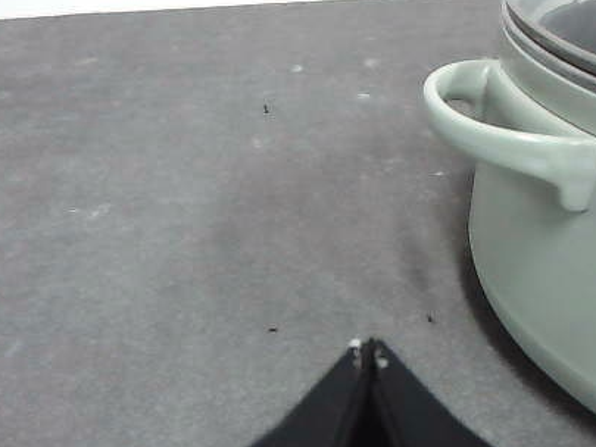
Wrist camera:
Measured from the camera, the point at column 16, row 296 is 34.6 cm away.
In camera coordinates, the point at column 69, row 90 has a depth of 56.3 cm.
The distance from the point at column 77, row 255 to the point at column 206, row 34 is 35.3 cm.
